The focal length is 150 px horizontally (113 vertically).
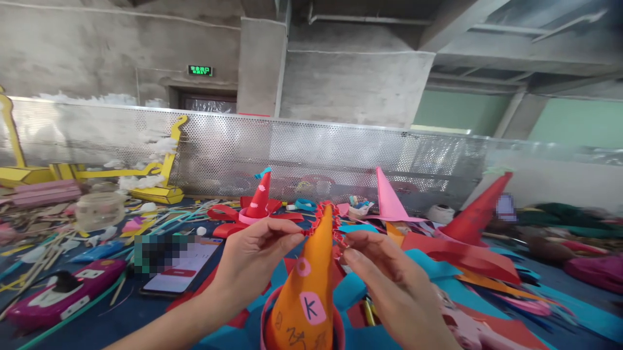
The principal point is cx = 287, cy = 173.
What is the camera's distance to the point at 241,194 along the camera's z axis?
0.788 m

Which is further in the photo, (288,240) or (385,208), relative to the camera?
(385,208)

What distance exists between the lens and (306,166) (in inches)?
29.48

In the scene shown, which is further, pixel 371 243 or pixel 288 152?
pixel 288 152

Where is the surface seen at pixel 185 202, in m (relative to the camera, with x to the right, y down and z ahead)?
(-0.439, 0.165, 0.658)

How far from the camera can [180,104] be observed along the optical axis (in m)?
2.222

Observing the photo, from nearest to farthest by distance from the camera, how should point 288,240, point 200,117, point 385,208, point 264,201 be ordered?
point 288,240 → point 264,201 → point 385,208 → point 200,117

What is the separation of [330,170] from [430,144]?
0.440 m

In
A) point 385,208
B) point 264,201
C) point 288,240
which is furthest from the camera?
point 385,208

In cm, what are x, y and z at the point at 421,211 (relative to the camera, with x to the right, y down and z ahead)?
(64.8, 24.4, 74.1)

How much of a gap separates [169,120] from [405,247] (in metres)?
1.029

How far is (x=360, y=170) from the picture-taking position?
2.304ft

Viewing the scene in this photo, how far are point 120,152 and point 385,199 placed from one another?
1156mm

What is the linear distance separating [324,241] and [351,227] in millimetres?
397

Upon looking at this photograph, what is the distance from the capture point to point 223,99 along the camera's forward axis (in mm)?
2127

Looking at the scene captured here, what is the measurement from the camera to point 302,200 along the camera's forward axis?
2.287 ft

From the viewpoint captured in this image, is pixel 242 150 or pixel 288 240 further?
pixel 242 150

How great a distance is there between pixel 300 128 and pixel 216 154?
43.4 cm

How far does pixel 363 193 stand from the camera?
752 mm

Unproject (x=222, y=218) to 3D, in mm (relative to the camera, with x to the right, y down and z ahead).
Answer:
(-218, 195, 508)

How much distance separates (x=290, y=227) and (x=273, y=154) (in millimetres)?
621

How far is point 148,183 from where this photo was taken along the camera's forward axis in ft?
1.996

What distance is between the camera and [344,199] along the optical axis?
769mm
